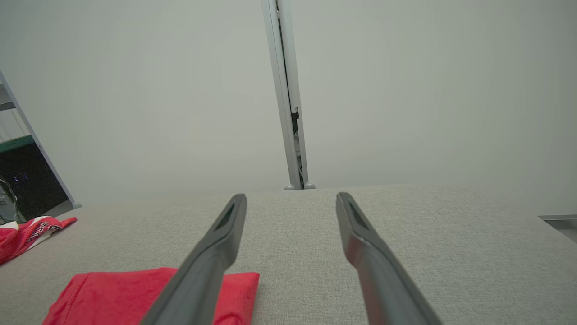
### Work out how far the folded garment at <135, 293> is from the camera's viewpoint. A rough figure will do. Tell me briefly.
Close to 220mm.

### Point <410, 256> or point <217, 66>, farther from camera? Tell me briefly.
Point <217, 66> is deeper.

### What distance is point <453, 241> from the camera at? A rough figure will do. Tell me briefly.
Somewhere near 286mm.

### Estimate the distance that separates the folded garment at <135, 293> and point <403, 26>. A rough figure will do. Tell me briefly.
About 749mm, straight-line.

